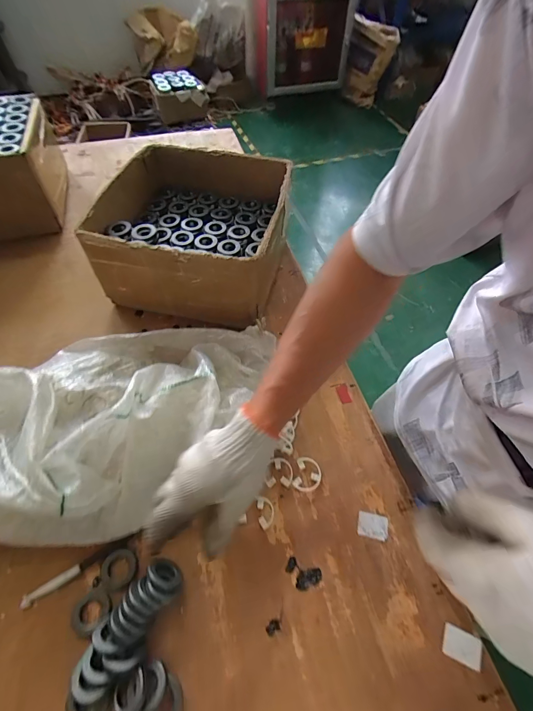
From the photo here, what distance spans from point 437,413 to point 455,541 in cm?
23.1

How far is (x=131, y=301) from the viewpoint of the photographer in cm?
65.8

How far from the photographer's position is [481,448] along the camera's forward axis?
1.221 feet

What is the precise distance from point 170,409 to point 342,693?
1.238 feet

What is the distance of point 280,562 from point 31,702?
303mm

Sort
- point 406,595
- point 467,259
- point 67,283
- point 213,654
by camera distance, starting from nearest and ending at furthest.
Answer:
1. point 213,654
2. point 406,595
3. point 67,283
4. point 467,259

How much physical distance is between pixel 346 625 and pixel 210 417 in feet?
0.97

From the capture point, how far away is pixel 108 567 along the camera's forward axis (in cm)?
43.6

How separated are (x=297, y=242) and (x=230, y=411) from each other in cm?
177.6

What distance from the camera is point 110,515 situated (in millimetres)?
435

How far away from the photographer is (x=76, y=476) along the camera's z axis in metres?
0.42

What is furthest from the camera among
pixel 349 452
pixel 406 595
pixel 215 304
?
pixel 215 304

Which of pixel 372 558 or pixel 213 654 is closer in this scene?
pixel 213 654

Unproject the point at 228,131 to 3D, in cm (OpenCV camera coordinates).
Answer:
(-12.4, -73.6, 112.4)

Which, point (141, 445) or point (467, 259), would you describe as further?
point (467, 259)

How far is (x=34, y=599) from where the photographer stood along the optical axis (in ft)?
1.38

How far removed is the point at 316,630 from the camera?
1.336 feet

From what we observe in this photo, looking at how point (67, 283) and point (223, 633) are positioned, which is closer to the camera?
point (223, 633)

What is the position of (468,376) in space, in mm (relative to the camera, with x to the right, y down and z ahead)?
(210, 22, 356)

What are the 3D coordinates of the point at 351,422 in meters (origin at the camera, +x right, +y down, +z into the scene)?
(0.140, 0.110, 0.563)

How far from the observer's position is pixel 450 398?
1.391 ft

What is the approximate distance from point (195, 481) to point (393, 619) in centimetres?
31.4

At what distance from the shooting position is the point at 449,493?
441 millimetres
